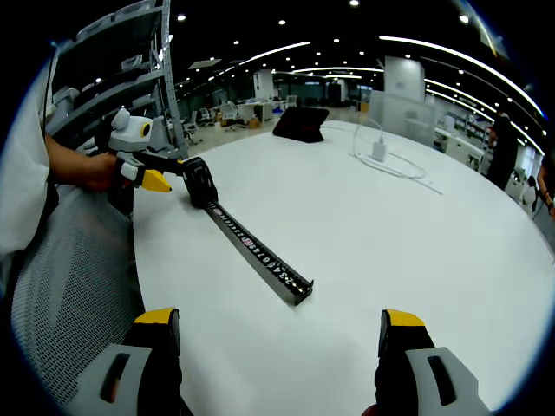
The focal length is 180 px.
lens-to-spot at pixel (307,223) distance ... 0.27 metres
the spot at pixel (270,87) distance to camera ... 4.64 metres
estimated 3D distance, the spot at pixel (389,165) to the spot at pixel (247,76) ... 6.27 metres
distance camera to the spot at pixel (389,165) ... 0.43 metres
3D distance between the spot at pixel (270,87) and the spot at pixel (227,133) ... 2.57 metres
